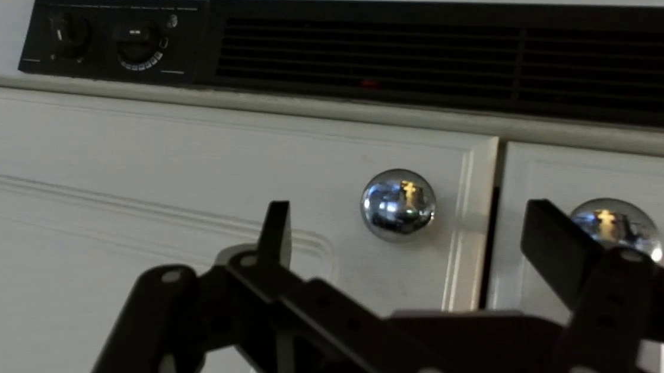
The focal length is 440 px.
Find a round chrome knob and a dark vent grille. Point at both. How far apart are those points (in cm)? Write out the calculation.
Round chrome knob: pixel (397, 206), depth ≈ 18.4 cm
Dark vent grille: pixel (598, 69), depth ≈ 18.4 cm
Offset across the image ≈ 10.2 cm
Depth offset = 18.4 - 18.4 = 0.0 cm
Straight-line distance = √(offset across the image² + depth offset²) = √(10.2² + 0.0²) = 10.2 cm
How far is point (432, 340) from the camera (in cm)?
8.7
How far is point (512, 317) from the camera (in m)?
0.10
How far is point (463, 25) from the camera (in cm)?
20.3
